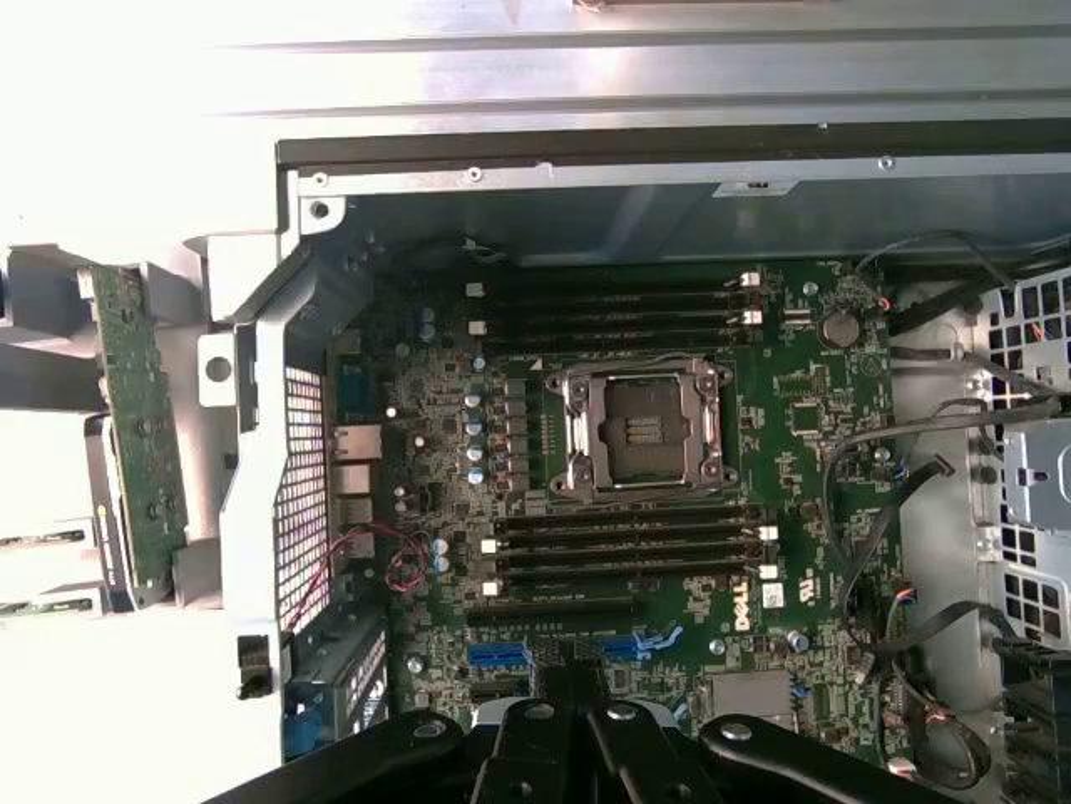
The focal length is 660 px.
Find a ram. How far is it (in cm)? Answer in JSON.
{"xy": [42, 540], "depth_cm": 34.6}
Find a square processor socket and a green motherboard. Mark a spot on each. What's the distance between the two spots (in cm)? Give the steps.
Square processor socket: at (640, 427), depth ≈ 36.0 cm
Green motherboard: at (787, 421), depth ≈ 36.5 cm
Difference in the image plane ≈ 8.3 cm
Depth difference = 36.5 − 36.0 = 0.5 cm
Straight-line distance = √(difference in the image plane² + depth difference²) = √(8.3² + 0.5²) = 8.3 cm
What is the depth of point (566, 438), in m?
0.36
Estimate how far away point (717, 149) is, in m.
0.23
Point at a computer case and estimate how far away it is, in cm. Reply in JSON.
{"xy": [670, 154], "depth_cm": 22.8}
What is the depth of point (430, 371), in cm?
36.1
